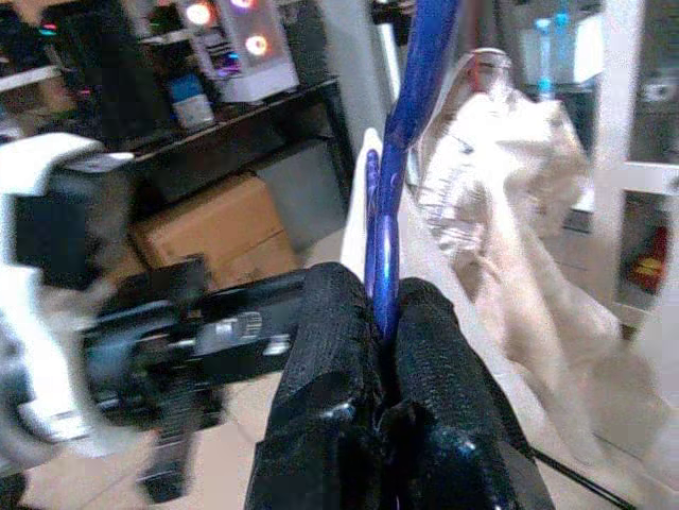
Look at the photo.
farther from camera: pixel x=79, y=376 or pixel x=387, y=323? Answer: pixel x=79, y=376
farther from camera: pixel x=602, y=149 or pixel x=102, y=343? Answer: pixel x=602, y=149
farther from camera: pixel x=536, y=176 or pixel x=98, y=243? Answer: pixel x=536, y=176
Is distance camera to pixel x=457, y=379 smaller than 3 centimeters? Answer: no
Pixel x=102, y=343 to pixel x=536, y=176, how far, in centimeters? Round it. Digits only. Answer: 48
